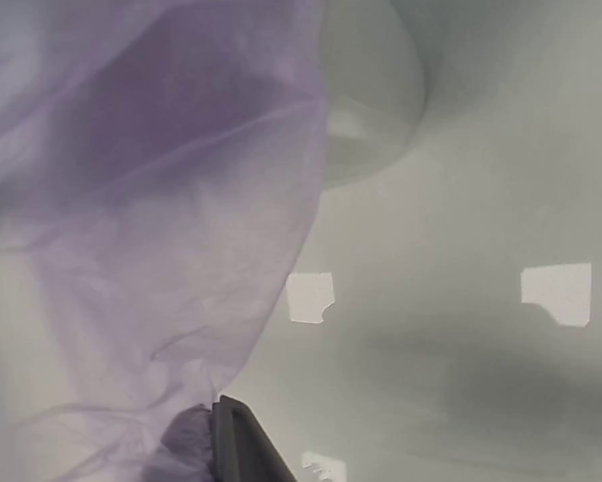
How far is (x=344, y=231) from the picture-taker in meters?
0.364

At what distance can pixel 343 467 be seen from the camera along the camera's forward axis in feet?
1.292

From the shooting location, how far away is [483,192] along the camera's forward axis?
0.949 ft

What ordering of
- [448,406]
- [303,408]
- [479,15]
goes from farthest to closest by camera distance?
1. [303,408]
2. [448,406]
3. [479,15]

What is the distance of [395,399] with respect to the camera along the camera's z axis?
0.353 meters

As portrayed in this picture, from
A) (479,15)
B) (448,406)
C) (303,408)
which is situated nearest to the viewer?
(479,15)

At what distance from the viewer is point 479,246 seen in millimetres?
297

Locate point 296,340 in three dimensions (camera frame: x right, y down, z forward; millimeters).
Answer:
(-2, 118, 413)

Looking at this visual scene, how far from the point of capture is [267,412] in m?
0.453

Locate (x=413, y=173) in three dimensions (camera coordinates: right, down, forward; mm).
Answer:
(104, -60, 319)

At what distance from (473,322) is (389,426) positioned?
146 millimetres

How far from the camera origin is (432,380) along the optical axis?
0.331 m

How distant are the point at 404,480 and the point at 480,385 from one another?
0.148 m

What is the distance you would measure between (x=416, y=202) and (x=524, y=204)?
0.305ft

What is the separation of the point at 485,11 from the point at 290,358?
41.0cm

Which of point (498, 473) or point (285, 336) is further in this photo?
point (285, 336)

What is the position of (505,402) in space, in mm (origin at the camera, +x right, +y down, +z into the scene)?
(193, 145, 294)

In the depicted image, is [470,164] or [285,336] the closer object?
[470,164]

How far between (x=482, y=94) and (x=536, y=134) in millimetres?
54

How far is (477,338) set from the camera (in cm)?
30.5

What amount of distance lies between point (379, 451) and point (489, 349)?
17.0 centimetres

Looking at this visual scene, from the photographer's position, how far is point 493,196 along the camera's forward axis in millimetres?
285

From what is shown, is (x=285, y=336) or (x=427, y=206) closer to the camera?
(x=427, y=206)
